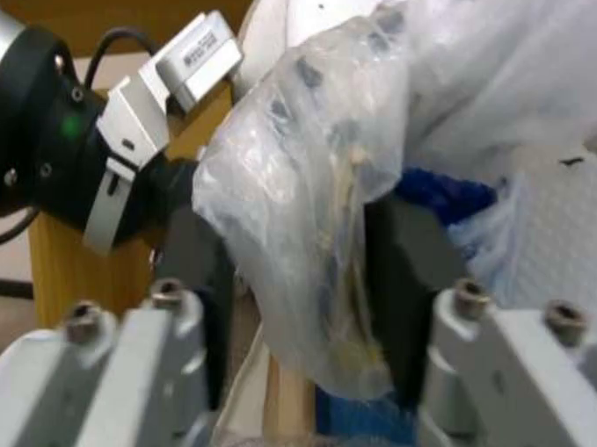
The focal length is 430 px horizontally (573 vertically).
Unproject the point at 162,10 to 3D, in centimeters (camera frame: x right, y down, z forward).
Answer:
(-26.0, -30.4, 77.6)

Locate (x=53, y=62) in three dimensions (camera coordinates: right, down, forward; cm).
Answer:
(-10.0, -4.9, 16.3)

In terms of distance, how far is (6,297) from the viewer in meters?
1.23

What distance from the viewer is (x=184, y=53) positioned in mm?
186

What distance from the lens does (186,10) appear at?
0.76 metres

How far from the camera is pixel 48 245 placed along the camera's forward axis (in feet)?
1.76

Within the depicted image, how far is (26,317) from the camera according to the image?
1159 mm

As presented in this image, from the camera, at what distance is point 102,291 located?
64.3 cm

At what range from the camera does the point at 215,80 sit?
0.19 meters

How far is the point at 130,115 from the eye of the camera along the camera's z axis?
0.519 feet

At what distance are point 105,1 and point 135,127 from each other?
772 millimetres

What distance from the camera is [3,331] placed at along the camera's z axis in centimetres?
110.6

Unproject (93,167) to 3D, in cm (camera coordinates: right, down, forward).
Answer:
(-8.4, -1.8, 16.7)
